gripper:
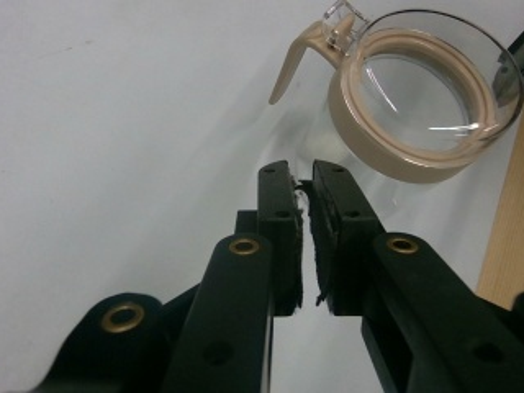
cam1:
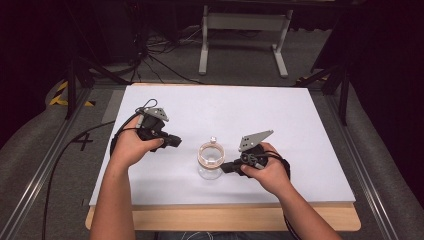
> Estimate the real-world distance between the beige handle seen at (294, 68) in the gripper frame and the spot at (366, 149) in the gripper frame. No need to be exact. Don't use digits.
Seventy-two millimetres.
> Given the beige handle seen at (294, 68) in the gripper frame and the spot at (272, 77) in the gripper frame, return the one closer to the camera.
The beige handle seen at (294, 68) in the gripper frame.
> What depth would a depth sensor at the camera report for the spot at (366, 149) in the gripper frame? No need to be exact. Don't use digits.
One hundred fifty-eight millimetres.
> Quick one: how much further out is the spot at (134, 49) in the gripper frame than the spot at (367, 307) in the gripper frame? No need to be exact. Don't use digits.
One hundred eighty-one millimetres.
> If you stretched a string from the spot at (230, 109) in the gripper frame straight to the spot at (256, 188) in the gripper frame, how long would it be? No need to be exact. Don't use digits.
Sixty-four millimetres.
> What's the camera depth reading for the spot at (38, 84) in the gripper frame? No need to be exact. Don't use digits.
Two hundred thirty-nine millimetres.
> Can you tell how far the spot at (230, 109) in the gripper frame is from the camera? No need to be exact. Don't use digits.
Two hundred fifty-six millimetres.
